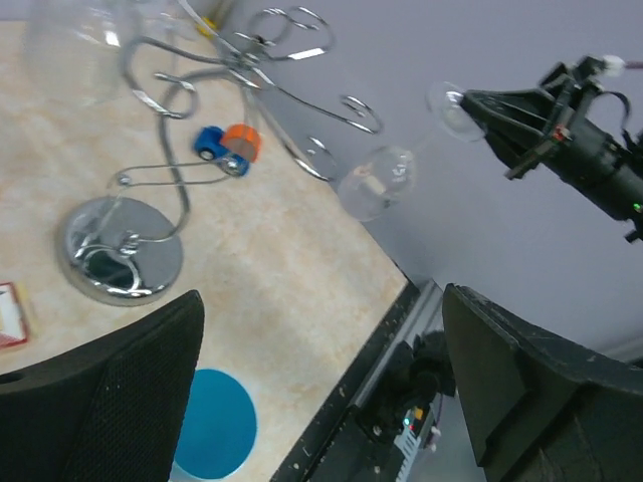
- Does the toy car measure over 57 mm across? Write 1 for yes and 0 for no.
- 1
- Tell me whether the toy car needs to go down or up in the image to reach the blue cup.
- Down
- to bring the blue cup to the toy car, closer to camera or farther from camera?
- Farther
